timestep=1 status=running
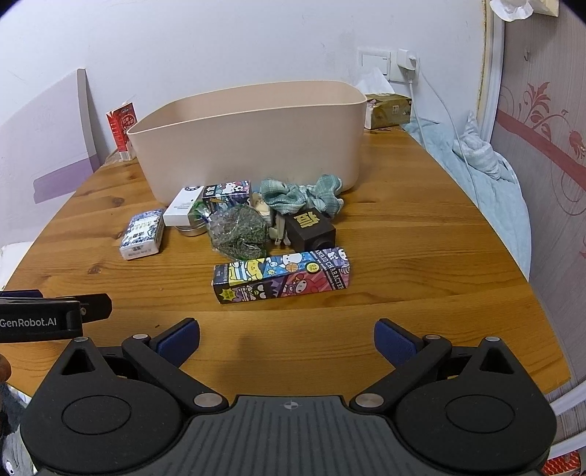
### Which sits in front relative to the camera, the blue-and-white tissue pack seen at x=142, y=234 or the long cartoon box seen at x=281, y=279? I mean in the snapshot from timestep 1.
The long cartoon box.

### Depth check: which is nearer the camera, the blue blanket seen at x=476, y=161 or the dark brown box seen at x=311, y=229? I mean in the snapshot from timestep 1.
The dark brown box.

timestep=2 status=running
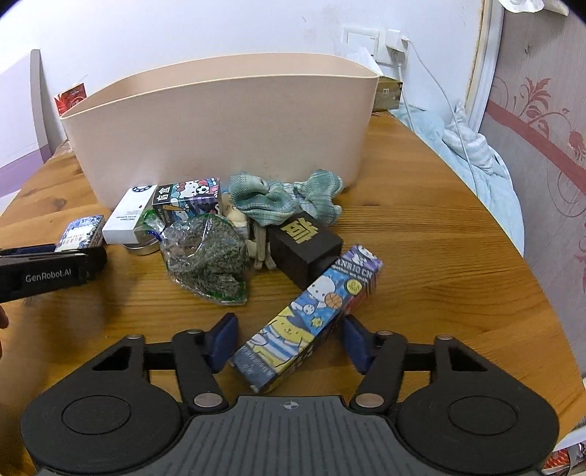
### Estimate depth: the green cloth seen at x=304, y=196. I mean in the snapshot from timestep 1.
0.259m.

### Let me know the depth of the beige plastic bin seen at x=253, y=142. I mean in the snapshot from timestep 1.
0.265m.

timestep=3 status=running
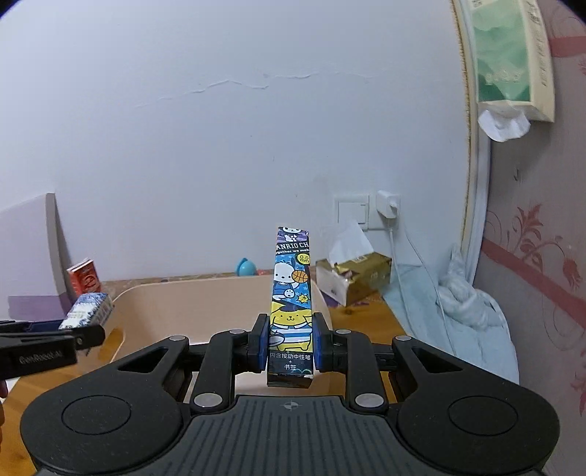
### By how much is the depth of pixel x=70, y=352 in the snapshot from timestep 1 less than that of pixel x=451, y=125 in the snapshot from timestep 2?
0.508m.

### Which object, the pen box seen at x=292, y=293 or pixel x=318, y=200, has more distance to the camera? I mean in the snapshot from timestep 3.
Pixel x=318, y=200.

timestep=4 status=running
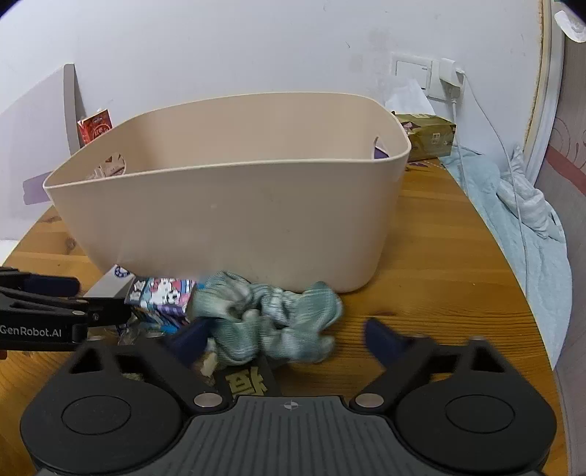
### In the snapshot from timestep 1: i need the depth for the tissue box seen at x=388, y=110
0.491m.

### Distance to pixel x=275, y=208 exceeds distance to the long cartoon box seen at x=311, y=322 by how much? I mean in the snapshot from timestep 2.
0.038m.

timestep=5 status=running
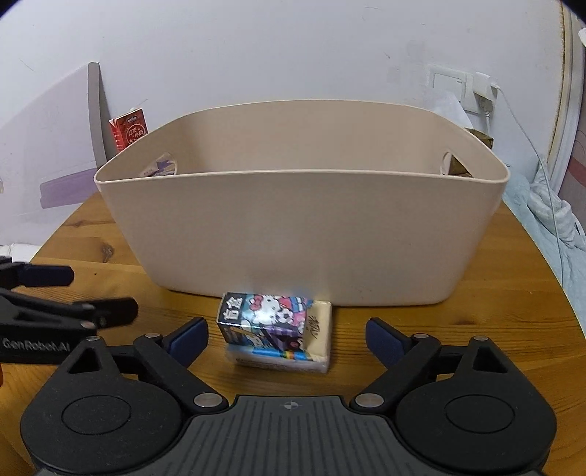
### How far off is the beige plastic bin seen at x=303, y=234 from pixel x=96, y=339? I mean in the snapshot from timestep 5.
0.111m.

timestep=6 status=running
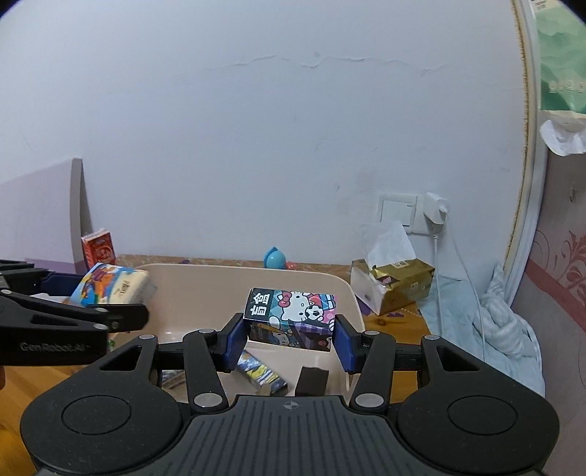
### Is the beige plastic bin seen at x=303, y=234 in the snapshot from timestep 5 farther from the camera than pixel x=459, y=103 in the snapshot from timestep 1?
No.

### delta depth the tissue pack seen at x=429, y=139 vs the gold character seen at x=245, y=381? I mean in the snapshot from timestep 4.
0.237m.

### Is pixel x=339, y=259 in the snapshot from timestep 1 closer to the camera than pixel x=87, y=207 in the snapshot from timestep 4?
No.

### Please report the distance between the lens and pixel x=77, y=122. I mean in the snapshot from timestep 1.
0.542m.

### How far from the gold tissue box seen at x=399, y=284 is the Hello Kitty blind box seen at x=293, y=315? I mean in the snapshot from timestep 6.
0.344m.

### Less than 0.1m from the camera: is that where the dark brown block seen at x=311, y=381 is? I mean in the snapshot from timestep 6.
No.

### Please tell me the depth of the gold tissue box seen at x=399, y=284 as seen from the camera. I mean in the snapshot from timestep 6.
0.427m.

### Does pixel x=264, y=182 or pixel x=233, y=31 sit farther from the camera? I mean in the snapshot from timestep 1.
Pixel x=233, y=31.

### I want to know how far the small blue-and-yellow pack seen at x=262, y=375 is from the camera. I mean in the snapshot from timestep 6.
0.296m.

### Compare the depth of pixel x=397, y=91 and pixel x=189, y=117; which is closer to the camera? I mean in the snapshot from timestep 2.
Pixel x=189, y=117.

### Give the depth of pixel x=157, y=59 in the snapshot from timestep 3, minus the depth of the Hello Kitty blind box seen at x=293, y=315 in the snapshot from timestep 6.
0.326m.

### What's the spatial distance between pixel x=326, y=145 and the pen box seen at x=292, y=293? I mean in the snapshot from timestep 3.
0.518m.

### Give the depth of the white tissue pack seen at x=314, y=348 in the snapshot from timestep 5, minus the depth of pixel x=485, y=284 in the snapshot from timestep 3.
-0.460m.

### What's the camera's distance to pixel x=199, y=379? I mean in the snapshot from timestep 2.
0.066m.

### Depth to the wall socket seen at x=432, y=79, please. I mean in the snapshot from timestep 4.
0.421m.

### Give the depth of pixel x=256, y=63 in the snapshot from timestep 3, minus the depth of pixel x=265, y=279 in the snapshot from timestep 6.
0.146m.

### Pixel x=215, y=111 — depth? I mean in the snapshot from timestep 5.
0.283m.

